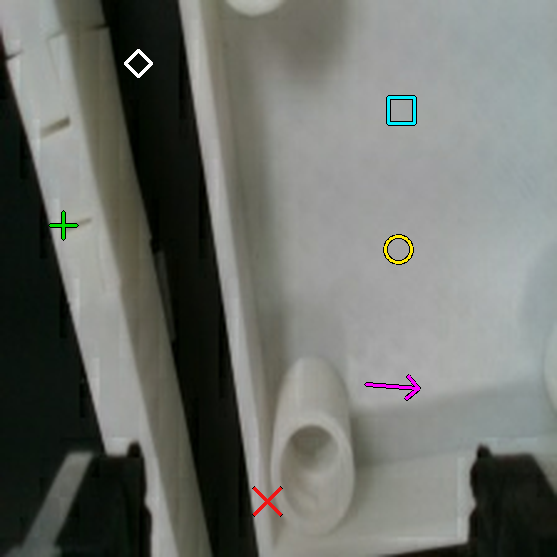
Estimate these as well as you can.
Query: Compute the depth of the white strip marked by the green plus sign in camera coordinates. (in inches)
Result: Roughly 5.6 inches.
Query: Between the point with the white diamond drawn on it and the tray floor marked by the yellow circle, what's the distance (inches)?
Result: Roughly 4.4 inches.
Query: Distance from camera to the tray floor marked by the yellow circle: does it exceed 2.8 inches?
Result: Yes.
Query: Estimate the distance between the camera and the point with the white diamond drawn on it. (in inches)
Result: Roughly 6.0 inches.
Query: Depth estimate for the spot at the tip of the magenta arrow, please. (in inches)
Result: Roughly 6.8 inches.
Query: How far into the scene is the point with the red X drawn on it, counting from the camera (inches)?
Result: Roughly 6.4 inches.
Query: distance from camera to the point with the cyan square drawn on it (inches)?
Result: Roughly 5.8 inches.
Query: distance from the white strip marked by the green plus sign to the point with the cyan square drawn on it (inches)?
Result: Roughly 5.0 inches.
